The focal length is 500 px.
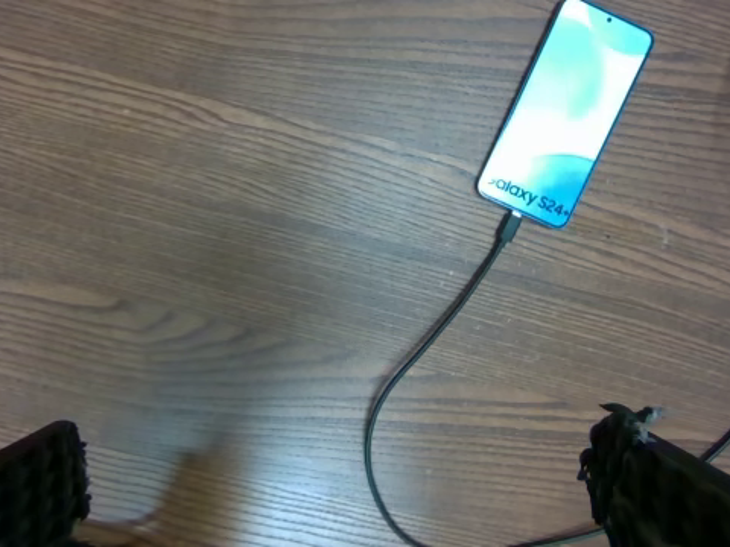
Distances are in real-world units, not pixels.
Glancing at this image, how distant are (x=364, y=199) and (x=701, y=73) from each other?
27.3 cm

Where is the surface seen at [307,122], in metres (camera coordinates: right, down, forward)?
(-0.043, -0.112, 0.365)

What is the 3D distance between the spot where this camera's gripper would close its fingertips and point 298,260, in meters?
0.286

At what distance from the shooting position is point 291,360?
38.2 centimetres

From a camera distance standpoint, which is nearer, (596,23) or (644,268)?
(596,23)

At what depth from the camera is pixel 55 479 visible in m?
0.079

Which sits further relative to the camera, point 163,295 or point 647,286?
point 647,286

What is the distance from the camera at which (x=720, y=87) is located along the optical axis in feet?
1.304

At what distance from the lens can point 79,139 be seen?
34.7 cm

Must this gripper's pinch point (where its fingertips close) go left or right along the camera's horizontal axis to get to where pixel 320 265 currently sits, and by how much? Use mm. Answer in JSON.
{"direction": "left", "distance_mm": 26}

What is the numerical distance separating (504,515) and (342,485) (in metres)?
0.136

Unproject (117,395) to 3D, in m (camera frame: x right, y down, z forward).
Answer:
(-0.194, 0.096, 0.370)

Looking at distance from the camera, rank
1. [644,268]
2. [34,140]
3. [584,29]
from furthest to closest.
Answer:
[644,268] > [584,29] > [34,140]

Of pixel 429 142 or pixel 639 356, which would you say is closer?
pixel 429 142

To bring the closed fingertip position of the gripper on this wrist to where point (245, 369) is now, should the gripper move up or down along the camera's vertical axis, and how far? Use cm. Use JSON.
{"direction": "down", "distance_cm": 4.1}

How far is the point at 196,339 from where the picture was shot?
372 mm

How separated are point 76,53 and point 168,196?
122 millimetres

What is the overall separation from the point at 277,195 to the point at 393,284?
111 mm

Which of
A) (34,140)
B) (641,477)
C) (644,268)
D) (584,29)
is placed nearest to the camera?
(641,477)

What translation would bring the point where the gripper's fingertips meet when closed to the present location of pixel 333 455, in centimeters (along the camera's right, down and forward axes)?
(-1.6, 11.1, 29.9)

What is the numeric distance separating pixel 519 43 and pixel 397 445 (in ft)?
1.059

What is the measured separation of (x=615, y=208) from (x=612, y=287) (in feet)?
0.203

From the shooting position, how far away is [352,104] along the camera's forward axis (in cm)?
36.7

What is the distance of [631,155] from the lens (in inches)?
15.57

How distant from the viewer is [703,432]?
427mm

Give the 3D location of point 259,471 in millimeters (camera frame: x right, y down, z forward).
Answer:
(-85, 159, 389)

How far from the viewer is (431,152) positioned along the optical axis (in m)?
0.378
